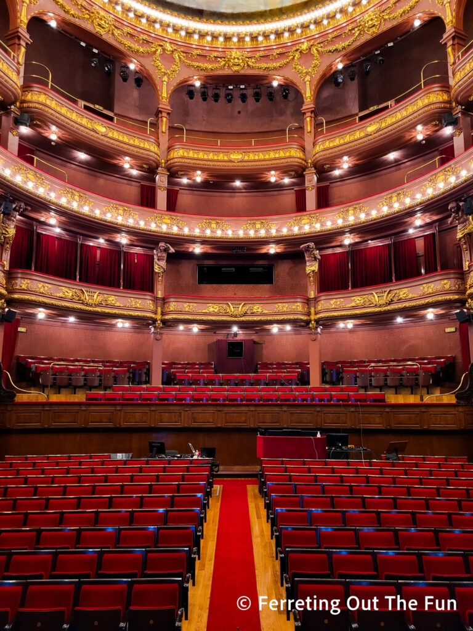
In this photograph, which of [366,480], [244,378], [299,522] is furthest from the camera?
[244,378]

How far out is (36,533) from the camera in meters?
3.31

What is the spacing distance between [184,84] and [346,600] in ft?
55.2

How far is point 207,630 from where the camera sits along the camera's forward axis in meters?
2.79

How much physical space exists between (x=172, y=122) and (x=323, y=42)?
246 inches

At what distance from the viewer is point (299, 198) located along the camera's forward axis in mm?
15359

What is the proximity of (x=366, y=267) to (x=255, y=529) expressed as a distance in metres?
11.0

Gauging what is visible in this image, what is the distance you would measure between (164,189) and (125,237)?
2499 mm

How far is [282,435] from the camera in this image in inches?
281

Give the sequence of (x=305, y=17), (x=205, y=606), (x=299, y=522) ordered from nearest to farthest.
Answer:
(x=205, y=606) < (x=299, y=522) < (x=305, y=17)

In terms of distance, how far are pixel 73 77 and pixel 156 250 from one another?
22.7 feet

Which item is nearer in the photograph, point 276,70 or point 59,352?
point 59,352

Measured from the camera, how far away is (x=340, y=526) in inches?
135

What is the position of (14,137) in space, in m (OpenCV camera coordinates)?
(-5.79, -4.65, 11.01)

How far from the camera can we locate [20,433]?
7.73 m

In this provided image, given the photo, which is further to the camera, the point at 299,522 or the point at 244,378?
the point at 244,378

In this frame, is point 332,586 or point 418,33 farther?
point 418,33

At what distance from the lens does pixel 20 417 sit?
7.77m

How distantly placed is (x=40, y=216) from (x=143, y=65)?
7035mm

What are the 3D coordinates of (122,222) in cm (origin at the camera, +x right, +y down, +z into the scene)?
(-352, -285, 1299)

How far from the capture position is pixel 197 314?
45.0 ft

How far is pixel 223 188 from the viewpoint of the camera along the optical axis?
16.1m

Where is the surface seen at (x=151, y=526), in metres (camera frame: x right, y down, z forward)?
(-0.68, 1.68, 3.36)
